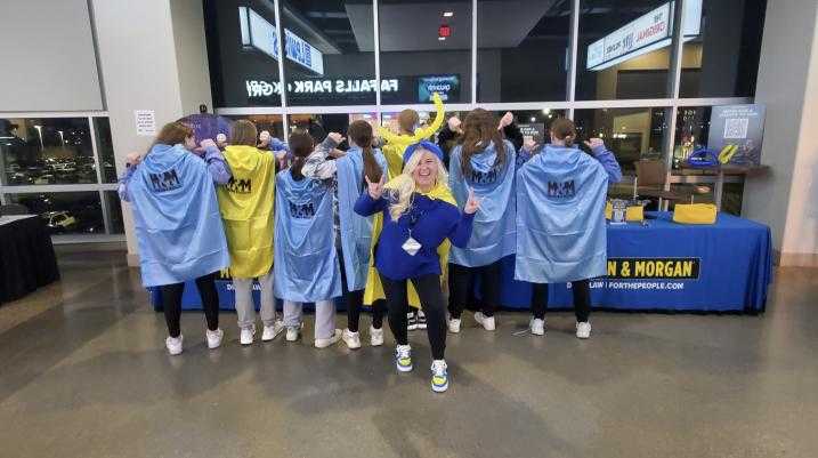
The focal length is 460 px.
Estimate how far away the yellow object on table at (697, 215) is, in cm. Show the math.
Edge pixels: (672, 213), (717, 213)
Actual span ≈ 32.5 cm
Span in pixels = 717 - 672 = 45 px
Depth = focal length × actual span / span in pixels = 460 × 32.5 / 45 = 332.2 cm
